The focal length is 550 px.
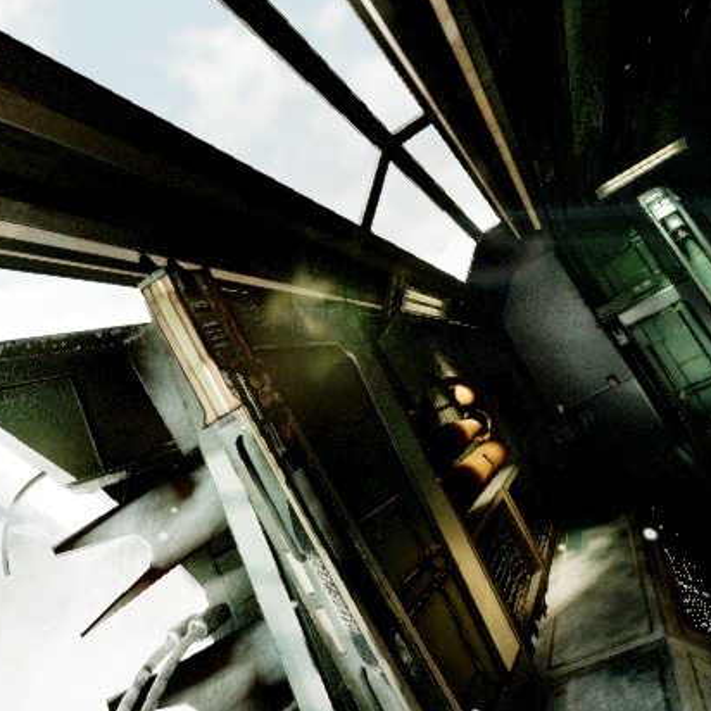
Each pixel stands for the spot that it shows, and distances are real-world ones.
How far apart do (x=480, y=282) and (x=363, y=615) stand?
21.5 feet

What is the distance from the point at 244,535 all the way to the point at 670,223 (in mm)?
9286

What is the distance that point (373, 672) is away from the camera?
217 centimetres

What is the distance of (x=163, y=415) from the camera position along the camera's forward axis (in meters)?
2.64

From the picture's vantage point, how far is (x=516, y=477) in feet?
22.2

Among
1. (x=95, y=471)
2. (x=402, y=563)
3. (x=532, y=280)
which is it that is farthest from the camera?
(x=532, y=280)

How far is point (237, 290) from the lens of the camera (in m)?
2.93

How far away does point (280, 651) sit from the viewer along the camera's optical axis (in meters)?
2.29

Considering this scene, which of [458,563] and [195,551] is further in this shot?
[458,563]

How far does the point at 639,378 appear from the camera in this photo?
9694 millimetres

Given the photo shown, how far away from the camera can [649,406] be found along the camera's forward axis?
9601 millimetres

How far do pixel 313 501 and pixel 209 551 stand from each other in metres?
0.77

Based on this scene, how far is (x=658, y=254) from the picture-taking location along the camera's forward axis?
31.0 feet

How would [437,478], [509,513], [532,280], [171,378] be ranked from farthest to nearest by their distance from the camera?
[532,280], [509,513], [437,478], [171,378]

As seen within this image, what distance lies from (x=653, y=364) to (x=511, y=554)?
607 centimetres

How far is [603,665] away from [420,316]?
10.6 ft

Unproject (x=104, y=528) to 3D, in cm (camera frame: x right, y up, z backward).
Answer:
(-103, -70, -248)

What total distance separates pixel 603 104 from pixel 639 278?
3.65 m

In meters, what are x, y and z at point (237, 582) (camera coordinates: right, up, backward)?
(-0.54, -1.03, -2.77)

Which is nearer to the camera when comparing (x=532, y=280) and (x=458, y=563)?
(x=458, y=563)

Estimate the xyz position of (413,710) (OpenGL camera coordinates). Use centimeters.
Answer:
(22, -124, -214)

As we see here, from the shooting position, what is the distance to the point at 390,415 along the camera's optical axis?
12.1ft

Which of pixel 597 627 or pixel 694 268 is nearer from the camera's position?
pixel 597 627
